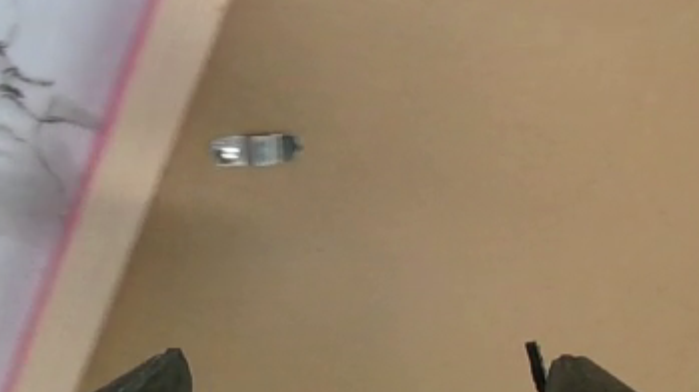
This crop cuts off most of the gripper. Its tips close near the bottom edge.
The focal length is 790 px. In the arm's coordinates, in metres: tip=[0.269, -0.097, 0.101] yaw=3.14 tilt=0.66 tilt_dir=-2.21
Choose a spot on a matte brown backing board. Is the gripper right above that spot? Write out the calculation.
Matte brown backing board: at (655, 77)
Going straight down, the gripper lands at: (254, 244)
Gap right in the picture ≈ 0.135 m
Gap up in the picture ≈ 0.040 m
Picture right, in the arm's axes = (cos(yaw), sin(yaw)) = (cos(3.14), sin(3.14)) = (-1.000, 0.002)
Picture up, in the arm's axes = (-sin(yaw), cos(yaw)) = (-0.002, -1.000)
Move = gap right × picture right + gap up × picture up = 0.135 × (-1.000, 0.002) + 0.040 × (-0.002, -1.000) = (-0.135, -0.040) m
Goal = tip + move = (0.269, -0.097) + (-0.135, -0.040) = (0.134, -0.137) m
Length of the move = √((-0.135)² + (-0.040)²) = 0.141 m
Lined up (within 0.02 m)? 0.141 ≥ 0.02, so no
